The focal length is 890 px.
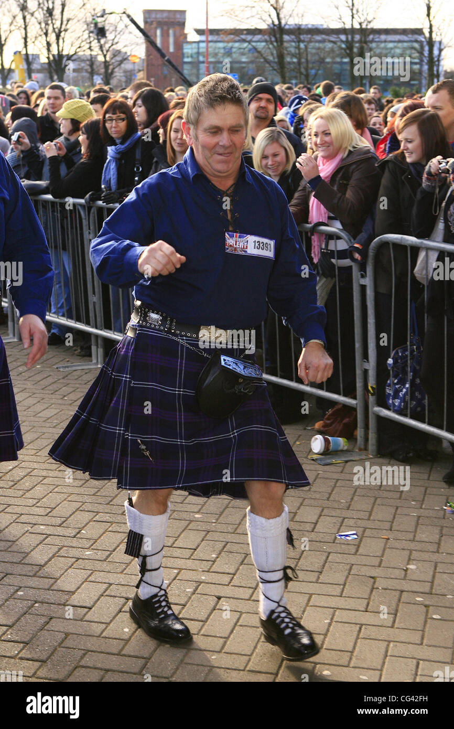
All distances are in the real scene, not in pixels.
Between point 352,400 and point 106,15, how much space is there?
32.5 metres

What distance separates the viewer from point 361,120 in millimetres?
6656

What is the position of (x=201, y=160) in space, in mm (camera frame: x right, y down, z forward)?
(-90, -726, 3160)

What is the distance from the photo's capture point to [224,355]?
3227 millimetres

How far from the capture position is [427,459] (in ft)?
17.8

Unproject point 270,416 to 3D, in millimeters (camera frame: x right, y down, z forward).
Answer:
(160, 192, 3299)

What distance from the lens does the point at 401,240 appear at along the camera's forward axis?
5016 mm

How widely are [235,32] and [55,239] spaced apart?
2990 cm

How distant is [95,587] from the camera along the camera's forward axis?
388 centimetres

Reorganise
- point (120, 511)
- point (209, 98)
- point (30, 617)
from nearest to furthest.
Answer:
point (209, 98)
point (30, 617)
point (120, 511)

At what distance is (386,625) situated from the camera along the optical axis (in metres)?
3.53

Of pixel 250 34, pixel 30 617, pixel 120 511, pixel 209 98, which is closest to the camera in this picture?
pixel 209 98

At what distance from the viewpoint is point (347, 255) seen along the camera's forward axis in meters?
5.66

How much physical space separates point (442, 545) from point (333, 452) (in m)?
1.43

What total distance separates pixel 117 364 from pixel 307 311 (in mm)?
753

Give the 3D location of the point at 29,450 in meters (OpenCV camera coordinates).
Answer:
(-1.29, 0.56, 5.78)

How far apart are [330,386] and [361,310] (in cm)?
68

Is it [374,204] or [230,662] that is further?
[374,204]

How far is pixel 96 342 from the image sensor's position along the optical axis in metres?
7.83

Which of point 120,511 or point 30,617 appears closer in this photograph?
point 30,617

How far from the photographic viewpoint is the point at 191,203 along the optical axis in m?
3.15

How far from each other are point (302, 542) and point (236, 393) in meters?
1.40
